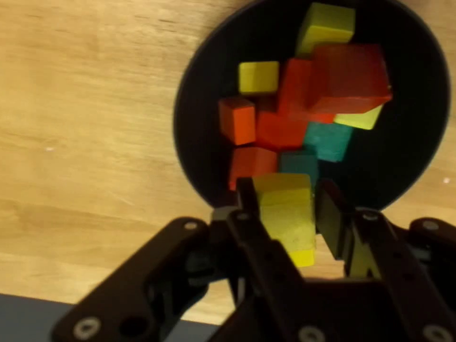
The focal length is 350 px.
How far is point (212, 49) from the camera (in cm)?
22.1
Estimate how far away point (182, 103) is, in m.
0.22
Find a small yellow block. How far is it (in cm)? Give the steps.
Pixel: (258, 77)
Endpoints: (238, 78), (278, 77)
Size in pixels = sqrt((278 - 238)^2 + (78 - 77)^2) = 40 px
True size: about 2.7 cm
Depth = focal length * true size / size in pixels = 350 * 2.7 / 40 = 23.6 cm
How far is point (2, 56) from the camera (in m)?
0.27
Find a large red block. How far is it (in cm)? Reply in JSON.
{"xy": [347, 75], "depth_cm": 20.5}
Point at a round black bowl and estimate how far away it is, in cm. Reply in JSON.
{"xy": [415, 123], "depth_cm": 23.5}
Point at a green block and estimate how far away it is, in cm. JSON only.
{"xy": [328, 140], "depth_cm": 25.8}
